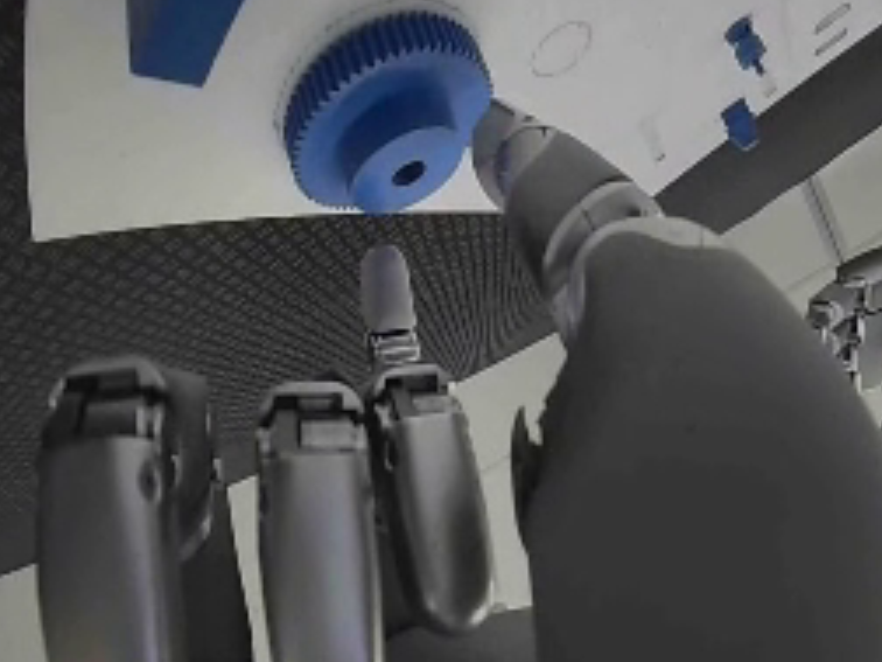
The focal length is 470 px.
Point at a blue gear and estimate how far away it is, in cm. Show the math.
Pixel: (404, 117)
Opposite edges: (386, 15), (386, 211)
Size in the image = 211 - 15 = 196 px
Real size ~ 4.7 cm
Depth = focal length * real size / size in the image = 470 * 4.7 / 196 = 11.3 cm
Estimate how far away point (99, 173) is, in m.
0.087
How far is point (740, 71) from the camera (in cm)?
23.6
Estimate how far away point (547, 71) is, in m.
0.158
